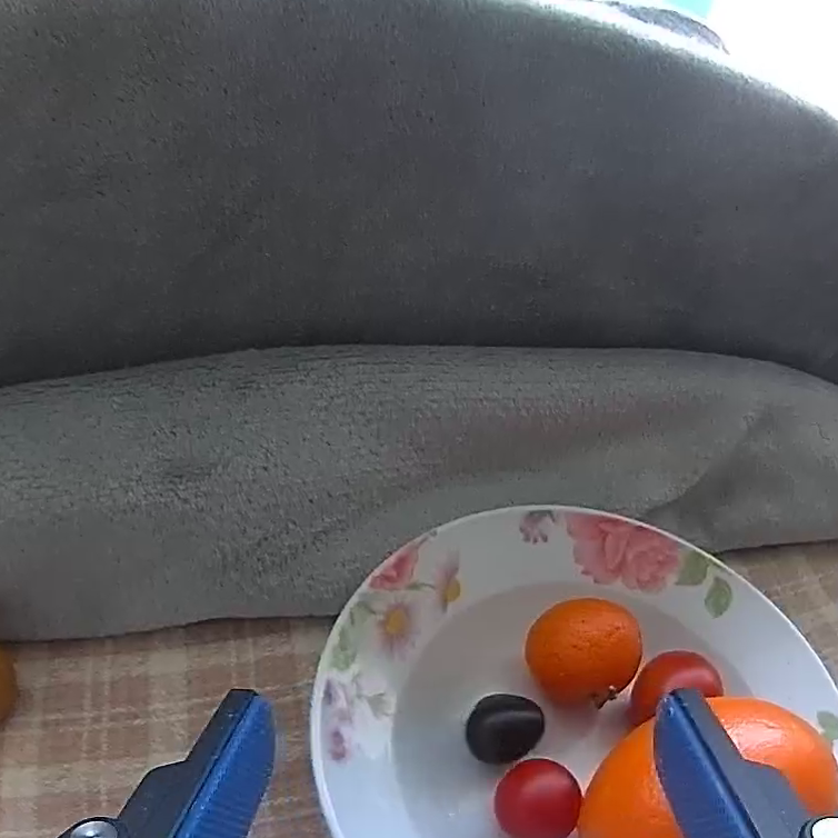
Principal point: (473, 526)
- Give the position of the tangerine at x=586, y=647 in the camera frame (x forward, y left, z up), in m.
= (0.204, -0.037, -0.038)
